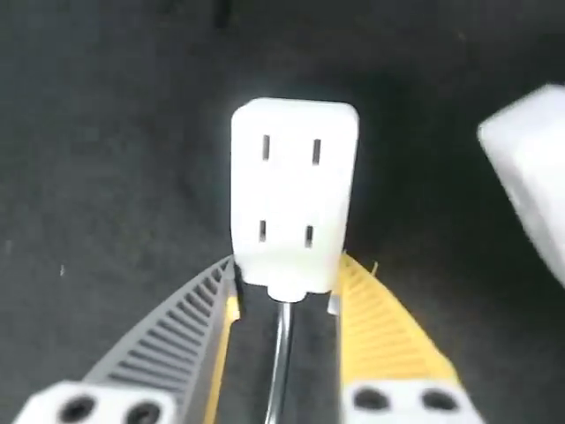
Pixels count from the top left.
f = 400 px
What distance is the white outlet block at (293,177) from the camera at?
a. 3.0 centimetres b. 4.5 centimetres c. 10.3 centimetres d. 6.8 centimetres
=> c
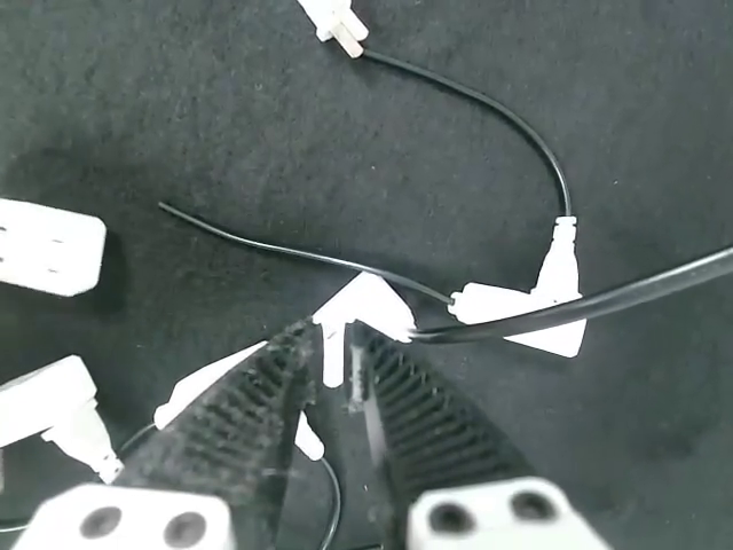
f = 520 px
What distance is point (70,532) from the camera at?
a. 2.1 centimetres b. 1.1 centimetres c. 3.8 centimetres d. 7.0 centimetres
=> d
